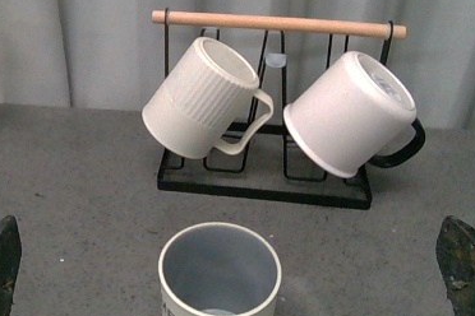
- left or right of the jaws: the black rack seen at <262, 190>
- Right
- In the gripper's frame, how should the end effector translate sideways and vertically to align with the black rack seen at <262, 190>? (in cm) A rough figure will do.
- Right: 8 cm; down: 26 cm
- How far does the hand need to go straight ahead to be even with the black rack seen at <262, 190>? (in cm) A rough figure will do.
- 34 cm
